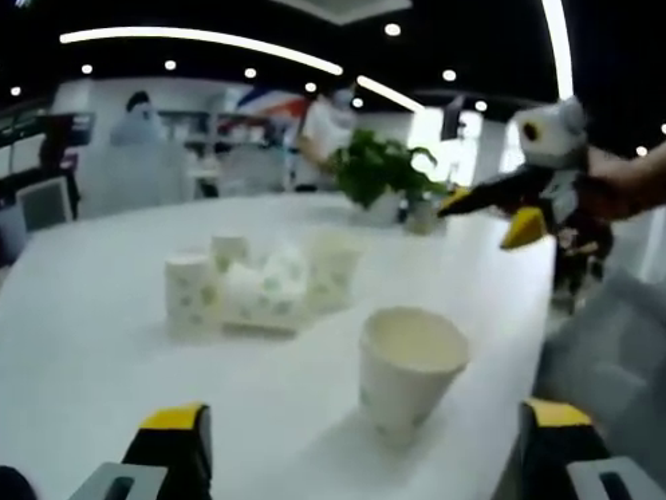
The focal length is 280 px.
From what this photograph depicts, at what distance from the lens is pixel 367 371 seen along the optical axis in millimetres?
161

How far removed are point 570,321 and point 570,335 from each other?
3.2 cm

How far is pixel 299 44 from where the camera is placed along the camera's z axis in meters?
3.557

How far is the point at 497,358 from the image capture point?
0.921 feet

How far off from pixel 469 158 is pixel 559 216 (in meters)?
5.327

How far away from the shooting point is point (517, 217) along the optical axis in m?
0.198

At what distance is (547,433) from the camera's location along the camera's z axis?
59mm

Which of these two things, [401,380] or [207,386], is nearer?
[401,380]

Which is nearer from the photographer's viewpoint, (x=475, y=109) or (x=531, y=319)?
(x=531, y=319)

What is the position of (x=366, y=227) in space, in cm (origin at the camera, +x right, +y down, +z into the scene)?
(10.0, -6.9, 85.4)

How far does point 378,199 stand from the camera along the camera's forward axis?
861 mm

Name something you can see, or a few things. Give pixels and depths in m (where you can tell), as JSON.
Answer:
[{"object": "white worktop", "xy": [75, 358]}, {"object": "single paper cup", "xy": [412, 370], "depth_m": 0.137}]

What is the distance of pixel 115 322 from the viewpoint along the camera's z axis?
0.269m

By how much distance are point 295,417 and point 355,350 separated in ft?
0.362

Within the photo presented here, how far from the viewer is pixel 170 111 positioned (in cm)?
388.1

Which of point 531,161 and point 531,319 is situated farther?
point 531,319

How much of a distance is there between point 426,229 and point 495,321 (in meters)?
0.511

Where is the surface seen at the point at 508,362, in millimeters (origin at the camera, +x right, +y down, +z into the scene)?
(208, 129, 273)
